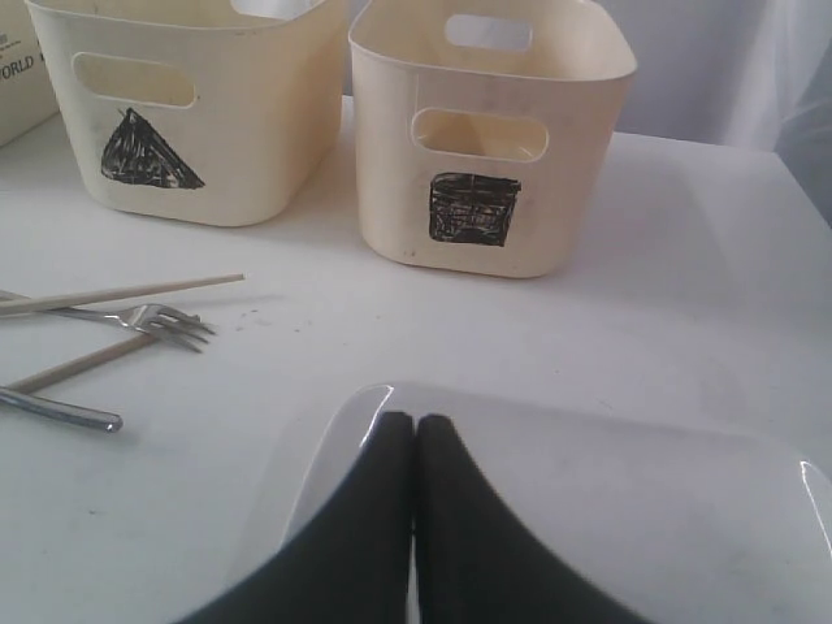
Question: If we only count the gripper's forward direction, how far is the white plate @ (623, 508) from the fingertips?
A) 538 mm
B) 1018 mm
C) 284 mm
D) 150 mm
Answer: D

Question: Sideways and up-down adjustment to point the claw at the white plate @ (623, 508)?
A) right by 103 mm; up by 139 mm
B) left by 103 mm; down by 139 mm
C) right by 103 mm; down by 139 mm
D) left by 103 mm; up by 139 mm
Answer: C

